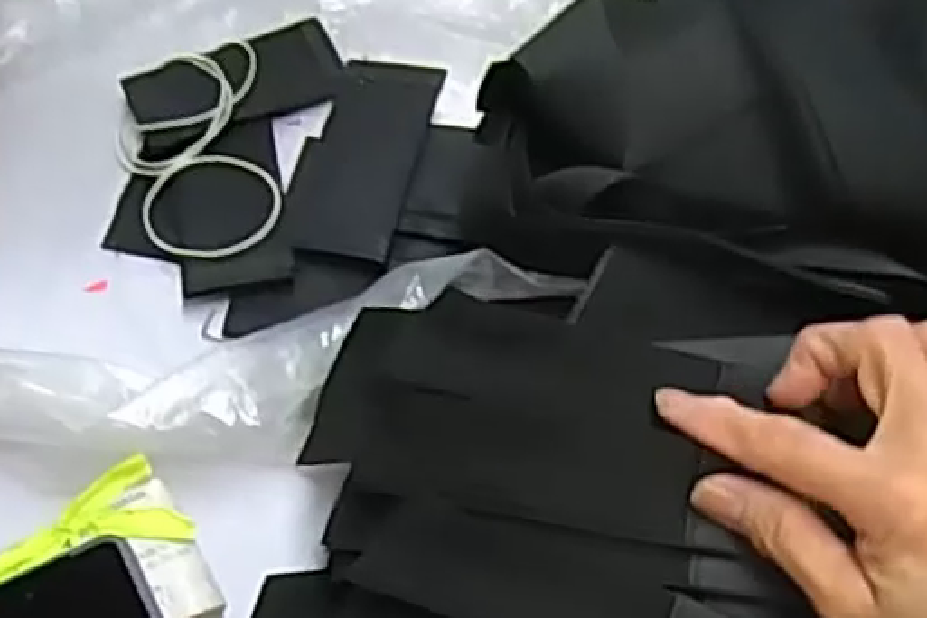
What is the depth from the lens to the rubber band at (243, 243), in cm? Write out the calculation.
Edges: (141, 206), (284, 206)
Physical size across the line of sight ≈ 6.6 cm
Size in the image = 284 − 141 = 143 px
Focal length ≈ 1090 px
Distance from the camera = focal length × physical size ÷ size in the image = 1090 × 6.6 ÷ 143 = 50.3 cm
